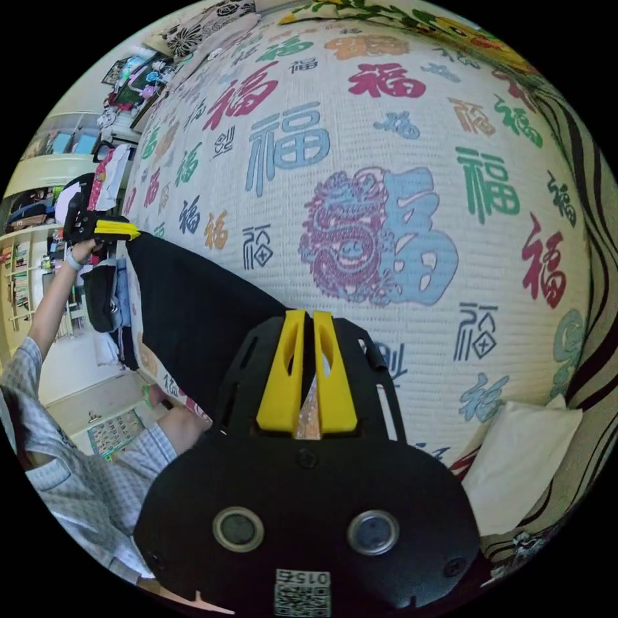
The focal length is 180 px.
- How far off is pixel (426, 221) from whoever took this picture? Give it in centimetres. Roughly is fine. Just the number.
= 15
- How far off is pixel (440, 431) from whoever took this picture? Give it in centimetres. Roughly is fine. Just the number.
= 17
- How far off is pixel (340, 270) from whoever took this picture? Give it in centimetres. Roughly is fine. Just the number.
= 19
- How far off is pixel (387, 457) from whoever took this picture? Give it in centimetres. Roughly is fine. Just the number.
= 4
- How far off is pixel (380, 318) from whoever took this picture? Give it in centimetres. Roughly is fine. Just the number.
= 18
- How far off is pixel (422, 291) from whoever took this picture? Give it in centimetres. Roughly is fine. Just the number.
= 16
